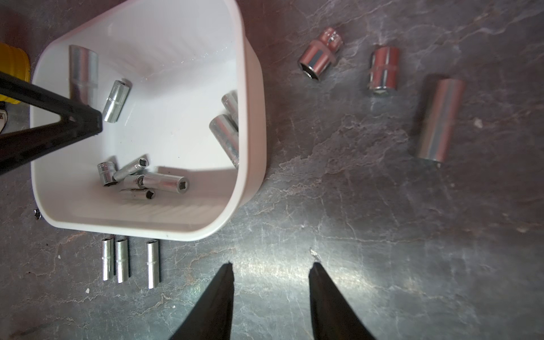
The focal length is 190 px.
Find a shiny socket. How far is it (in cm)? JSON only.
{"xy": [223, 129], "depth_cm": 16.9}
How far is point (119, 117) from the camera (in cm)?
24.2
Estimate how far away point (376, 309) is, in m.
0.14
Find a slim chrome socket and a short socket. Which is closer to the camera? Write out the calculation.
Slim chrome socket: at (170, 183), depth ≈ 19.4 cm
Short socket: at (106, 168), depth ≈ 23.6 cm
Comparison: 19.4 < 23.6
Answer: slim chrome socket
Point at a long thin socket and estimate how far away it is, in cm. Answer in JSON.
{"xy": [155, 280], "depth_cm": 21.4}
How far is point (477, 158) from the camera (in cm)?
12.3
